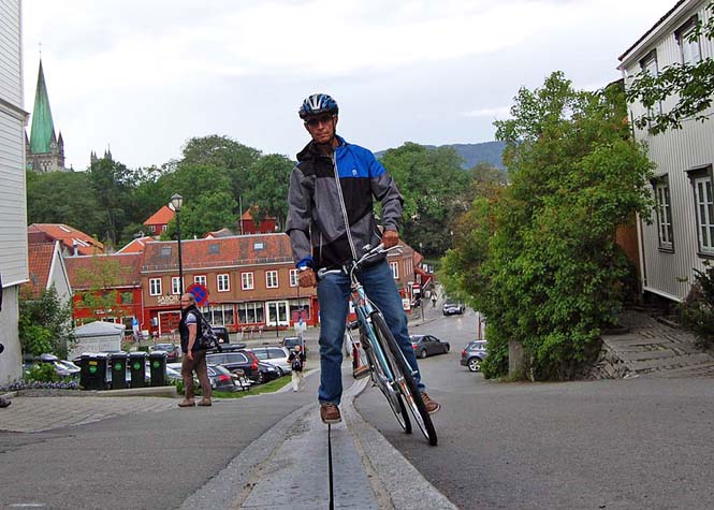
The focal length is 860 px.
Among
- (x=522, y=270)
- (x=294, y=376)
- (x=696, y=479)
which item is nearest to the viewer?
(x=696, y=479)

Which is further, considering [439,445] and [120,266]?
[120,266]

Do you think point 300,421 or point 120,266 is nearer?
point 300,421

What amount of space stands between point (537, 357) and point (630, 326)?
227cm

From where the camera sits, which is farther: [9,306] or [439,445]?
[9,306]

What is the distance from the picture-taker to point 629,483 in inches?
170

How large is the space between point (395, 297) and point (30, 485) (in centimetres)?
260

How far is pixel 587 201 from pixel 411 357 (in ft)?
42.0

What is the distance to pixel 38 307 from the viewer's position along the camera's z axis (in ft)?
86.5

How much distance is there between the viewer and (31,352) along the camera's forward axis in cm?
2439

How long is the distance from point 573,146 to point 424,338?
29.7 m

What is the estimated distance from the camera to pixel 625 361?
1597cm

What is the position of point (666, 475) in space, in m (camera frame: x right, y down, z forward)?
(1.62, 1.15, 4.52)

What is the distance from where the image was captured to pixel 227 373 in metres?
25.5

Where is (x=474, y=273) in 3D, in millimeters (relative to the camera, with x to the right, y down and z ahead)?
(4441, 693, 32719)

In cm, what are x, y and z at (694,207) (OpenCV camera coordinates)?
(704, -99, 1802)

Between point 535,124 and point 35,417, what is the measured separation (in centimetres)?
1778

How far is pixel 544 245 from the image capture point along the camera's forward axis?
18359mm

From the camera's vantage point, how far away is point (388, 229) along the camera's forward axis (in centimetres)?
595

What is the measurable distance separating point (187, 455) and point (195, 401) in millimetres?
8423

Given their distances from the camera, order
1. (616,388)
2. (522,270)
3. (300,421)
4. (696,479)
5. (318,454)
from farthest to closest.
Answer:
(522,270) → (616,388) → (300,421) → (318,454) → (696,479)

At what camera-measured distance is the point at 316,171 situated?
19.8 feet

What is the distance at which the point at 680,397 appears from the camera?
30.5 feet
